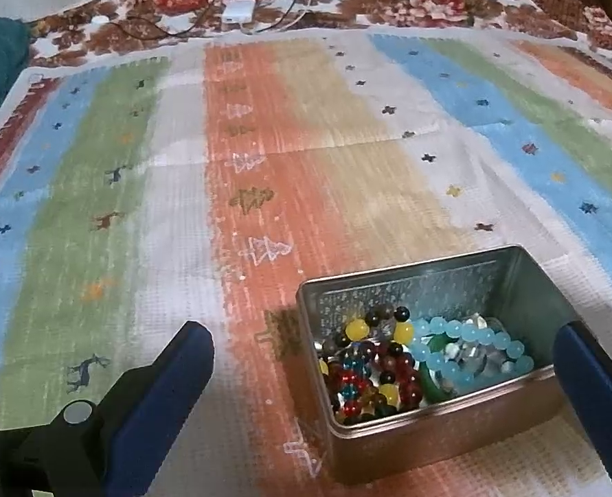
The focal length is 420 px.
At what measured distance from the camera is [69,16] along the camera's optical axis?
0.84 m

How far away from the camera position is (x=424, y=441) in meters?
0.18

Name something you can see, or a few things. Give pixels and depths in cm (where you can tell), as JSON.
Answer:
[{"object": "pale blue bead bracelet", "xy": [478, 348]}, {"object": "tin", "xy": [430, 355], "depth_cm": 24.8}, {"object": "striped cloth", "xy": [306, 142], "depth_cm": 46.6}]

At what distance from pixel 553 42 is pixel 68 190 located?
3.630 feet

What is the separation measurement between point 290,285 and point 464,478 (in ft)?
0.59

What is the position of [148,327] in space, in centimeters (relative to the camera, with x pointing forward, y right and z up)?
(28.1, -11.2, -5.7)

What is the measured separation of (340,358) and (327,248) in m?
0.11

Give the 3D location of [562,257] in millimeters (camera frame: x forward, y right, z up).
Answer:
(313, 217, -11)

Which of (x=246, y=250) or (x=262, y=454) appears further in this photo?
(x=246, y=250)

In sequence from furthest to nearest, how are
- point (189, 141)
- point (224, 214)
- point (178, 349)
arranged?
point (189, 141)
point (224, 214)
point (178, 349)

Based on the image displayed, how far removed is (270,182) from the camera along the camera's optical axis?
1.341 ft

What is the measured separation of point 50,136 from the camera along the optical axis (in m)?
0.51

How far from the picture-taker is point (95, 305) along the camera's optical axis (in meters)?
0.30

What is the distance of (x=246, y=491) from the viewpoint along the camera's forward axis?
0.20 meters

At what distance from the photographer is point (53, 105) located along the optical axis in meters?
0.58

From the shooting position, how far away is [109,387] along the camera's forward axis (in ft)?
0.79

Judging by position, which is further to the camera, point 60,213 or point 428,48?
point 428,48

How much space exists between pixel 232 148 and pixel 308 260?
0.636ft
